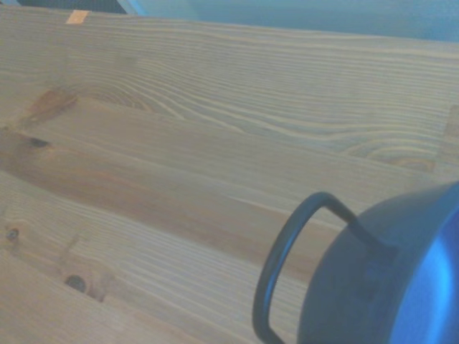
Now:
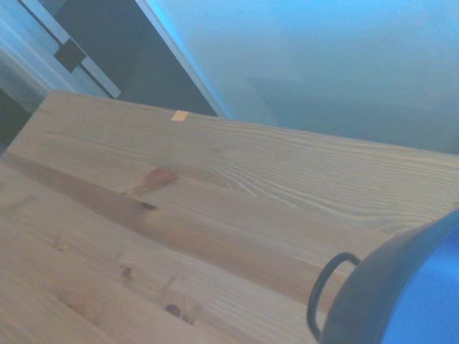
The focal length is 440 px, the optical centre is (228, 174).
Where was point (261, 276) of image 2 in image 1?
[193, 229]
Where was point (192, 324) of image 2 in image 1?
[102, 300]
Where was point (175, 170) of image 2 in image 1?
[73, 91]
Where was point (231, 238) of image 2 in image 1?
[151, 179]
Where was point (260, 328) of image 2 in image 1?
[194, 300]
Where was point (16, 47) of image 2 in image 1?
out of view
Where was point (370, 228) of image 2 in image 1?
[340, 151]
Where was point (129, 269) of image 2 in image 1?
[16, 231]
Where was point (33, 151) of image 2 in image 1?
out of view
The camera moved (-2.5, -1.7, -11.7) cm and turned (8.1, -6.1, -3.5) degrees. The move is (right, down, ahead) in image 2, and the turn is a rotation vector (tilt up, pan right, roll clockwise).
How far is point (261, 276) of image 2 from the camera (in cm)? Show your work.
Same point in image 1: (193, 229)
Lens distortion: small
Without the rotation = (193, 229) rotated by (-8.1, 6.1, 3.5) degrees = (234, 293)
Shift in x = 234 - 261 = -27 px
Pixels from centre = 234 - 228 = 6 px
Depth = (focal length * move right - pixels from centre * move ahead) / shift = (440 * (-2.5) - 6 * (-11.7)) / (-27) = (-1100 - (-70.2)) / (-27) = -1029.8 / (-27) = 38.1 cm
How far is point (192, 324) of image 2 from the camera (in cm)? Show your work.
Same point in image 1: (102, 300)
Lens distortion: small
Without the rotation = (102, 300) rotated by (-8.1, 6.1, 3.5) degrees = (137, 359)
Shift in x = 137 - 192 = -55 px
Pixels from centre = 137 - 228 = -91 px
Depth = (focal length * move right - pixels from centre * move ahead) / shift = (440 * (-2.5) - (-91) * (-11.7)) / (-55) = (-1100 - 1064.7) / (-55) = -2164.7 / (-55) = 39.4 cm
